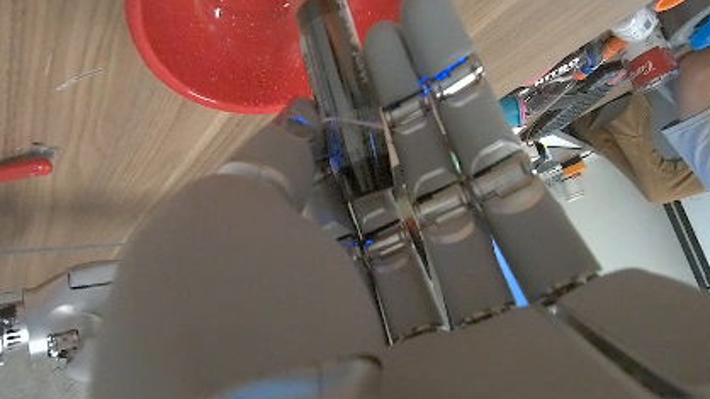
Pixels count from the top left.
Question: Check whether the distance from the camera to the spot at (196, 77) exceeds 50cm.
Answer: no

Question: What's the depth of the spot at (632, 236) in this frame? Use cm. Number only.
Answer: 179.6

Question: Find the depth of the spot at (537, 48). Use cm. Number only.
Answer: 44.3

